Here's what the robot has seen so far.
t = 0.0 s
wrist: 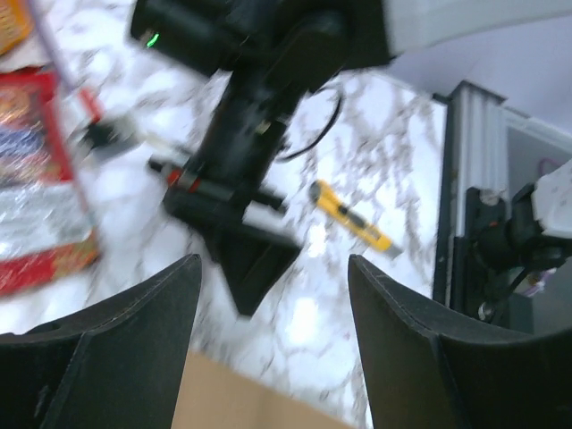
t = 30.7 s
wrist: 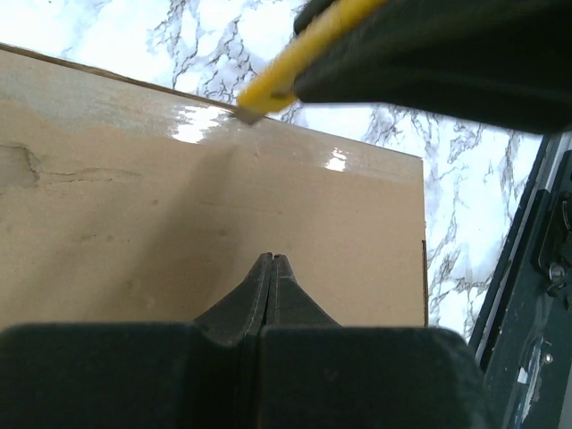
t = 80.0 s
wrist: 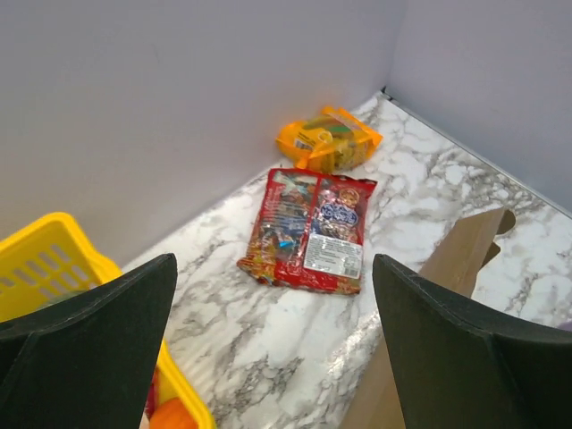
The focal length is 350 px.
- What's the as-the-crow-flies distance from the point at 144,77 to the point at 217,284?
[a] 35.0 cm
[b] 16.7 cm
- a
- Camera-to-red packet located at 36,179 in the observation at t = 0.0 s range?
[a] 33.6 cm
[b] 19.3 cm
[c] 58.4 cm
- a
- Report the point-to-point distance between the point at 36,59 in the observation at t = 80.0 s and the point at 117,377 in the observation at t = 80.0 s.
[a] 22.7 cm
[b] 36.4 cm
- b
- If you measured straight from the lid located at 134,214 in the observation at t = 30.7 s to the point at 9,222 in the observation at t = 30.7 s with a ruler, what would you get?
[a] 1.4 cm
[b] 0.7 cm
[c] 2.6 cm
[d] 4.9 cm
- d
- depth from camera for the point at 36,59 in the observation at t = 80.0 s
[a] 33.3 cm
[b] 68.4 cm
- a
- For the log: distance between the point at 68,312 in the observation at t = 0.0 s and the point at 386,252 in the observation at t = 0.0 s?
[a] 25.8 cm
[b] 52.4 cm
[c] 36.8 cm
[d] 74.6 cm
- c
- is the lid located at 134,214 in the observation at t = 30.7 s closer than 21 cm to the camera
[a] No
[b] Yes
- b
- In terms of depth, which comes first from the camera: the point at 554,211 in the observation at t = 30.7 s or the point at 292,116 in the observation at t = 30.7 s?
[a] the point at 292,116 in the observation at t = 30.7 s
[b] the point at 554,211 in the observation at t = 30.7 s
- a
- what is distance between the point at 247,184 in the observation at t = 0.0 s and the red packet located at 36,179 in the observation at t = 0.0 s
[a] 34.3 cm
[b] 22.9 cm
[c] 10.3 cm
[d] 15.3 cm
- b
